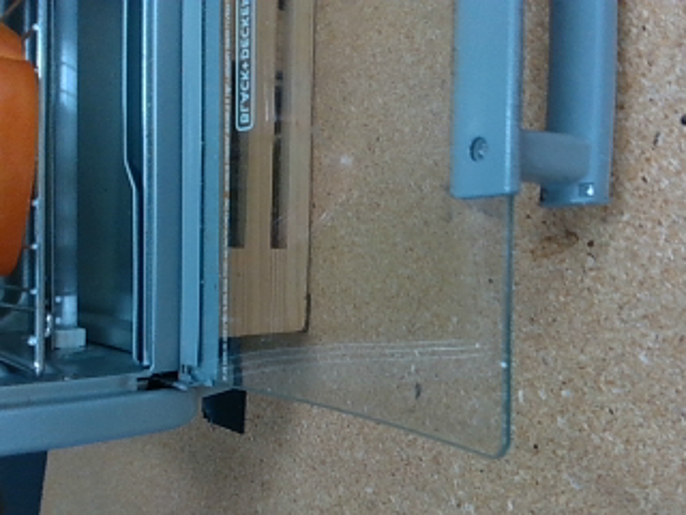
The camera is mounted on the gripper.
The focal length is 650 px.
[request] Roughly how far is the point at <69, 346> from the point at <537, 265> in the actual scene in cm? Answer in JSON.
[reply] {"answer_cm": 26.9}
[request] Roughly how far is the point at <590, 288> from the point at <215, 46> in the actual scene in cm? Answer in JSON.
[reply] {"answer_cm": 19.0}
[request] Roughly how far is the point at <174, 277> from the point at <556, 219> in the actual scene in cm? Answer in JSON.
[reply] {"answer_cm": 17.1}
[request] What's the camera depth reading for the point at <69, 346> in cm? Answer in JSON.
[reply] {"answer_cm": 37.5}
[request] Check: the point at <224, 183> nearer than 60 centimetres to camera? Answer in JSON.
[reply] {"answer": true}
